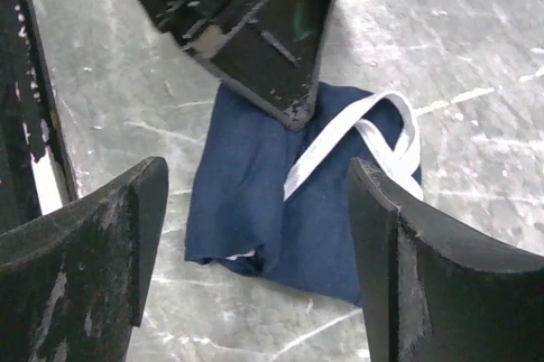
How far across, left or right, is the cloth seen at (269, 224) from the jaws?
0.1 inches to the right

How much more forward travel do the fingers need to be level with the cloth?
0.6 inches

